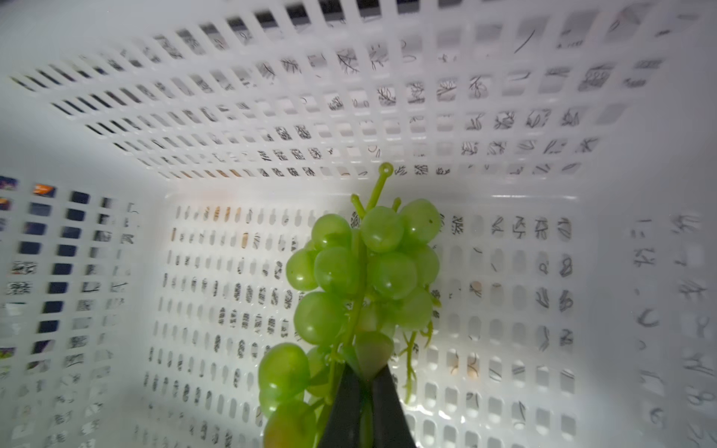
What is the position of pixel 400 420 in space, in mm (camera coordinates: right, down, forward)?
(10, 46, 64)

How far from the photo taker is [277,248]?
0.16 m

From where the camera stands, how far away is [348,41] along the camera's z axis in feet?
0.25

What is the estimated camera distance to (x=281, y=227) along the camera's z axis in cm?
16.3

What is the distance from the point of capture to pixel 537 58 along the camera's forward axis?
0.235 ft

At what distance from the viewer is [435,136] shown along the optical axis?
0.347 ft

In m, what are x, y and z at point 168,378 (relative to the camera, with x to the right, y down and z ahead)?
(-0.131, 0.097, 0.170)

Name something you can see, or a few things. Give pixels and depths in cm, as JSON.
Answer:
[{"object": "white perforated plastic basket", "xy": [505, 116], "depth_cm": 9.1}]

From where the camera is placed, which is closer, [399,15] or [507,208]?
[399,15]

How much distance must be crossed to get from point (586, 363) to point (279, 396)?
0.416 feet

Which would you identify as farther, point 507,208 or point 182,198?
point 182,198

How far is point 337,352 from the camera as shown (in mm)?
91

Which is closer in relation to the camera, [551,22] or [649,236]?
[551,22]

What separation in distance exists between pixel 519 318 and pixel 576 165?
6.9 cm

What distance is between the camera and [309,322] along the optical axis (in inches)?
3.57

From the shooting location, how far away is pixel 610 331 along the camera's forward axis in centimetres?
10.6

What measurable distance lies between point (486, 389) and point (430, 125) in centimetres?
11.5

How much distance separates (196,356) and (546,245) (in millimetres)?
216
